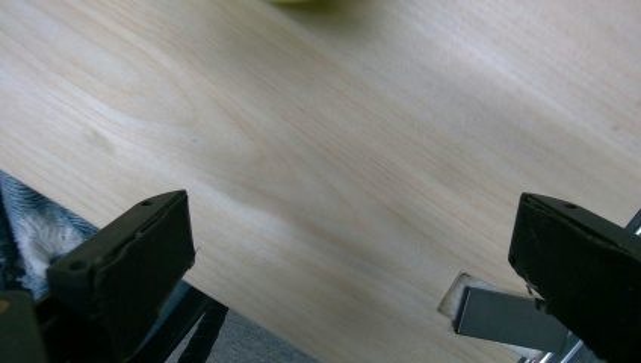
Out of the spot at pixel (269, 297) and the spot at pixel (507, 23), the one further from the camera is the spot at pixel (269, 297).
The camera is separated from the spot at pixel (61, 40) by 5.0 inches.
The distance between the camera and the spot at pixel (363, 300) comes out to 5.4 inches.
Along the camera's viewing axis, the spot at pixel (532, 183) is 5.0 inches out.
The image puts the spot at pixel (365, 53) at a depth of 4.8 inches.
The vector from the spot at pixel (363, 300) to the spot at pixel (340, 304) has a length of 0.4 inches.
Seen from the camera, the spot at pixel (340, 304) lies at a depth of 5.4 inches.
